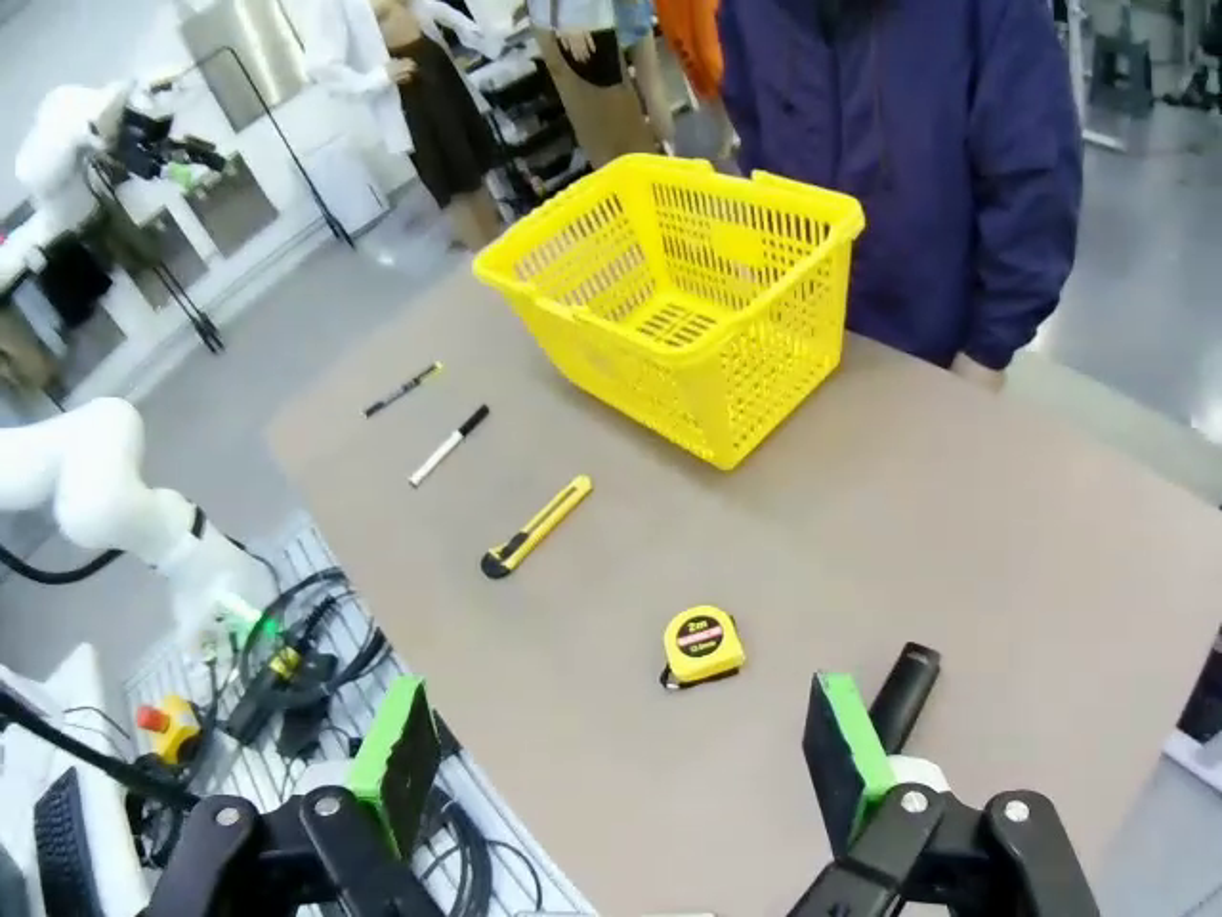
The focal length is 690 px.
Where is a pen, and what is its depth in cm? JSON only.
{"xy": [461, 434], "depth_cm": 84.6}
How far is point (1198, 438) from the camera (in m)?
1.411
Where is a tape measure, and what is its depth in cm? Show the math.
Position in the image: (701, 640)
Edges: (666, 654), (738, 635)
Apparent span = sqrt((738 - 666)**2 + (654 - 635)**2) = 74 px
Actual span ~ 6.0 cm
Distance from the camera = focal length * actual span / apparent span = 690 * 6.0 / 74 = 55.9 cm
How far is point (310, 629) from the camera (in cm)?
90.5
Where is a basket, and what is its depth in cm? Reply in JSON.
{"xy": [680, 287], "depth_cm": 86.6}
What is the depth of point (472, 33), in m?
2.035
